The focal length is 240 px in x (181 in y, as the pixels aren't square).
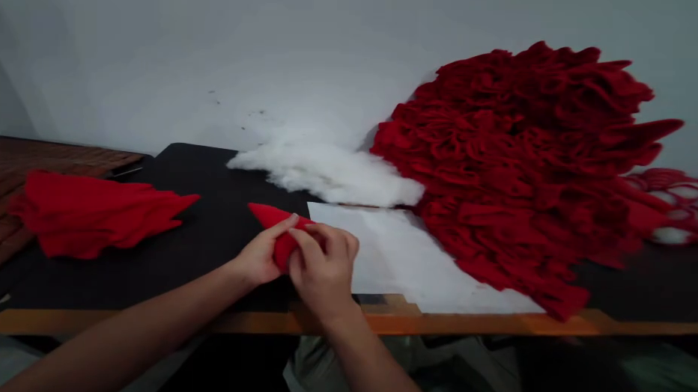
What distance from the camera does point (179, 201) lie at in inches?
13.47

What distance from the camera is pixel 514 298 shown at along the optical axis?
524mm

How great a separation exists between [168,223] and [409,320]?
0.406 metres

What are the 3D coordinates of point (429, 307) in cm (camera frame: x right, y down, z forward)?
(11.1, 22.4, 42.2)

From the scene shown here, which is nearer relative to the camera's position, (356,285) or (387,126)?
(356,285)

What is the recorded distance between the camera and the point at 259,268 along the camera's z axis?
27.5 centimetres

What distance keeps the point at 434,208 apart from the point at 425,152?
0.543 feet

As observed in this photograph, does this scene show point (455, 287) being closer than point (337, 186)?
Yes

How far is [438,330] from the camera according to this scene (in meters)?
0.392

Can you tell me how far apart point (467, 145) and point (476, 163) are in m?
0.048

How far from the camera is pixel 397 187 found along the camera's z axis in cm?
56.7

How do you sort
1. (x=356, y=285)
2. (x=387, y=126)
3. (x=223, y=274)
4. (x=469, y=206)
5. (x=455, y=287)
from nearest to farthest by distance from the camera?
(x=223, y=274), (x=356, y=285), (x=455, y=287), (x=469, y=206), (x=387, y=126)

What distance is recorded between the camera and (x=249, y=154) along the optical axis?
0.536 meters

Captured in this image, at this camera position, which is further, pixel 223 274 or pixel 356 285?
pixel 356 285

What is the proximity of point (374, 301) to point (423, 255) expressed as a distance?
0.186m

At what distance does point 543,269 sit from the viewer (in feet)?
1.801

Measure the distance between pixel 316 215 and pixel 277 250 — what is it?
0.236 meters

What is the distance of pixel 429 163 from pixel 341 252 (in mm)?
394

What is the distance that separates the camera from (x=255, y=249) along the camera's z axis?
279 mm

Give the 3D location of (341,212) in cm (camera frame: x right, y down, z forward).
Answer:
(-2.3, 5.0, 56.6)

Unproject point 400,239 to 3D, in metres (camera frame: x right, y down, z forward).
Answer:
(0.099, 0.120, 0.556)

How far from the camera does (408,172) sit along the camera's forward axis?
0.608m

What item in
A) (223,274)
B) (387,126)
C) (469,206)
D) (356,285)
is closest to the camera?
(223,274)
